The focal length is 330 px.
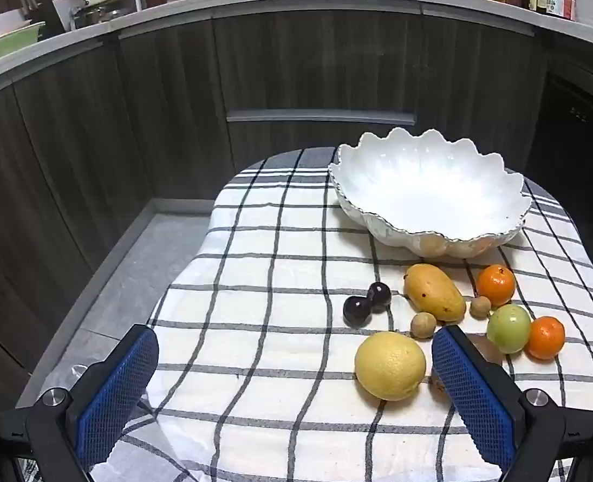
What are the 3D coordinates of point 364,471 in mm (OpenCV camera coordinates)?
(52, 178, 207)

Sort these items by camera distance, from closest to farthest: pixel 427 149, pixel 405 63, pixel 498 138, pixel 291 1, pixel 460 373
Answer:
pixel 460 373
pixel 427 149
pixel 291 1
pixel 405 63
pixel 498 138

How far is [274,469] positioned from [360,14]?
0.959 m

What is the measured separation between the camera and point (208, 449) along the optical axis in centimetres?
22.5

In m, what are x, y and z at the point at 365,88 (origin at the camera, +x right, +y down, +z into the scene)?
(0.200, -0.441, 0.876)

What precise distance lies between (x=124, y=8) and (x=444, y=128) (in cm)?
139.9

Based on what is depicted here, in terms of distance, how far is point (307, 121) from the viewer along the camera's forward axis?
971 millimetres

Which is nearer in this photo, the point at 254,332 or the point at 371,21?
the point at 254,332

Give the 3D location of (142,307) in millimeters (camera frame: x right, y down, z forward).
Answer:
(-487, 213, 957)

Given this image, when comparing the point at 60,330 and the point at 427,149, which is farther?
the point at 60,330

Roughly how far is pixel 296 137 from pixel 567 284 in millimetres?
862

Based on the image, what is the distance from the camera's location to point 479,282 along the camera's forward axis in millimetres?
328

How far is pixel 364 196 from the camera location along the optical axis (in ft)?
1.564

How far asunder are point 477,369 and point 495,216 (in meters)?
0.417

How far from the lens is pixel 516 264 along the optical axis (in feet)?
1.199

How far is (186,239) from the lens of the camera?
119.8 cm

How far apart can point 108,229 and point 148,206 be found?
25.8 cm

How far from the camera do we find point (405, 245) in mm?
355

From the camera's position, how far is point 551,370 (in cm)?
24.6

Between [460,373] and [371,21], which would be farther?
[371,21]

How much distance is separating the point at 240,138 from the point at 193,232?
0.410 m

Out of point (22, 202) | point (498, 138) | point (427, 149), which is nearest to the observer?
point (427, 149)

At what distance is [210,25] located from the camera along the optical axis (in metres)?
0.799
